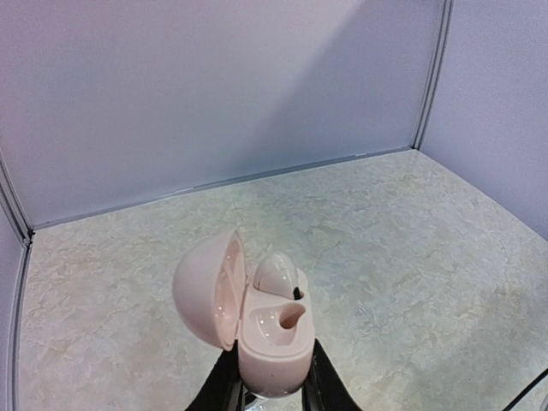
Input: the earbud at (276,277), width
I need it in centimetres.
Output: 1.3 cm
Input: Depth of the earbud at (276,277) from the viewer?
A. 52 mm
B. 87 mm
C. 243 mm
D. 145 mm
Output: B
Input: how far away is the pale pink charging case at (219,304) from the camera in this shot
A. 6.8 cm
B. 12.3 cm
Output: A
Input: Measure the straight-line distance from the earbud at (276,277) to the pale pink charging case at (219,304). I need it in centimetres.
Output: 2.4 cm
